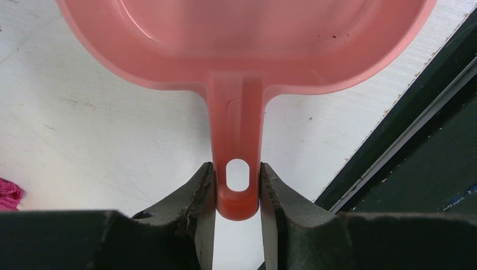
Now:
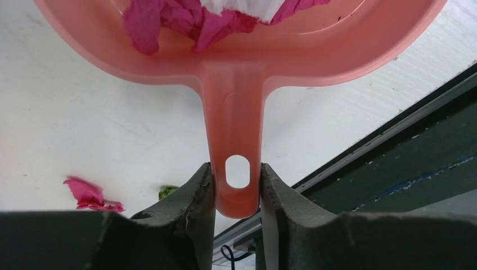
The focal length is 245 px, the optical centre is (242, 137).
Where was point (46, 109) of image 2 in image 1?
[71, 182]
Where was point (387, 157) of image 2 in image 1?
[367, 203]
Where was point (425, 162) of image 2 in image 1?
[412, 206]
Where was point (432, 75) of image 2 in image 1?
[354, 127]
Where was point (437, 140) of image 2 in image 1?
[409, 182]
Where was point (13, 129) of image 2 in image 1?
[55, 198]
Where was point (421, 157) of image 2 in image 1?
[404, 201]
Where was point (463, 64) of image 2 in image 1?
[377, 115]
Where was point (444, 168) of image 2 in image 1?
[438, 211]
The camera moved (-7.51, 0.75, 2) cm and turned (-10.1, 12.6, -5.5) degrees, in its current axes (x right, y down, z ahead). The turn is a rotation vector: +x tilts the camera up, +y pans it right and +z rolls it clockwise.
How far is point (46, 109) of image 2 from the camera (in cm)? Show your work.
Same point in image 1: (71, 182)
Lens distortion: small
Without the rotation = (71, 182) rotated by (10.1, -12.6, 5.5) degrees = (-25, 120)
Disparity in x = -25 − 46 = -71 px
Pixels from centre = -25 − 242 = -267 px
Depth = (focal length × move right − pixels from centre × move ahead) / disparity = (245 × (-7.51) − (-267) × 2) / (-71) = (-1839.95 − (-534)) / (-71) = -1305.95 / (-71) = 18.4 cm
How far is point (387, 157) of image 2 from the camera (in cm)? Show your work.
Same point in image 1: (367, 203)
Lens distortion: small
Without the rotation = (367, 203) rotated by (10.1, -12.6, 5.5) degrees = (298, 163)
Disparity in x = 298 − 387 = -89 px
Pixels from centre = 298 − 242 = 56 px
Depth = (focal length × move right − pixels from centre × move ahead) / disparity = (245 × (-7.51) − 56 × 2) / (-89) = (-1839.95 − 112) / (-89) = -1951.95 / (-89) = 21.9 cm
